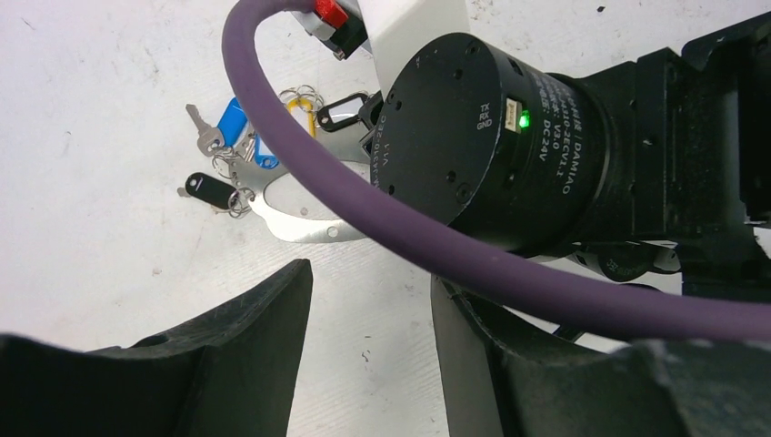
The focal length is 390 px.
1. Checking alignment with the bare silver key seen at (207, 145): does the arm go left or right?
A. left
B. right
A.
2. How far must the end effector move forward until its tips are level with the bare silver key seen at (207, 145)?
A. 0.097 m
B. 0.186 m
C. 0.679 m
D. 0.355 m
B.
